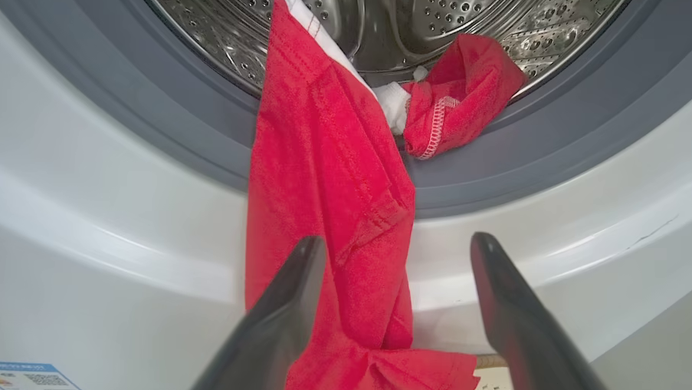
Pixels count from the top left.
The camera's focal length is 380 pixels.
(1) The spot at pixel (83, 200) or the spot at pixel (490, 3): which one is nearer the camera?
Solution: The spot at pixel (83, 200)
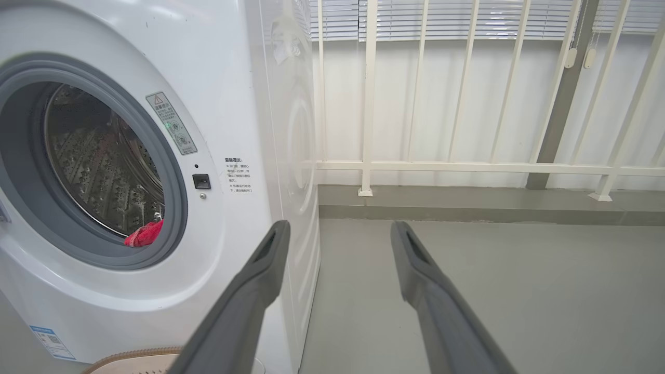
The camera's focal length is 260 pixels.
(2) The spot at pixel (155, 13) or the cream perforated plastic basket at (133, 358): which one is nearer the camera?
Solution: The spot at pixel (155, 13)
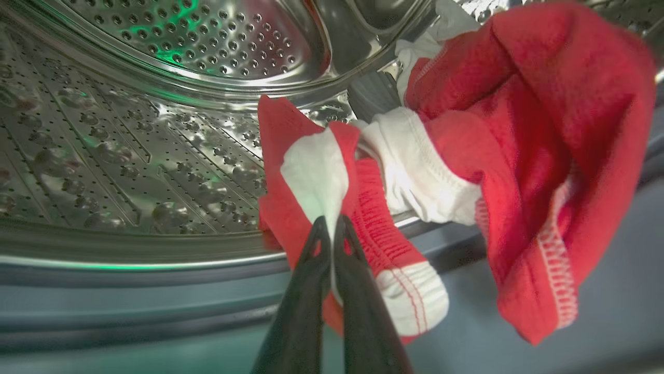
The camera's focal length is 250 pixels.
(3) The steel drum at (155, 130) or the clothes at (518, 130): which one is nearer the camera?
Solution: The clothes
